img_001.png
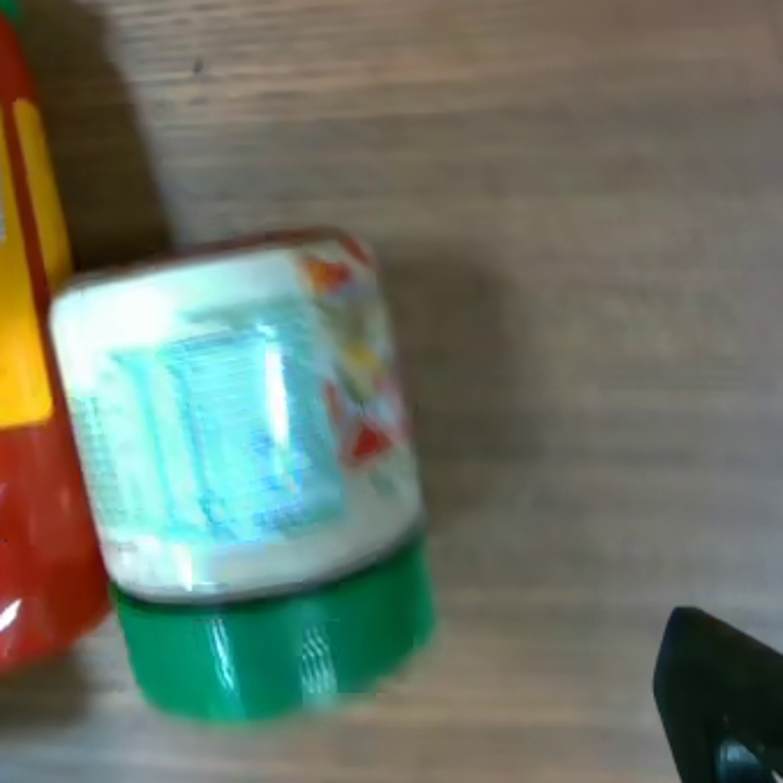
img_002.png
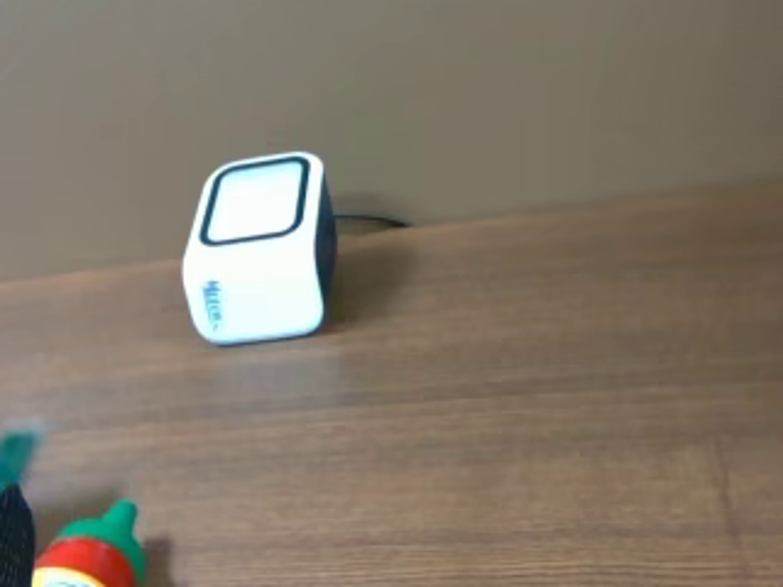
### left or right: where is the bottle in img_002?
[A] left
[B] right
A

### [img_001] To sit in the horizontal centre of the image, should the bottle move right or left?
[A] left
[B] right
B

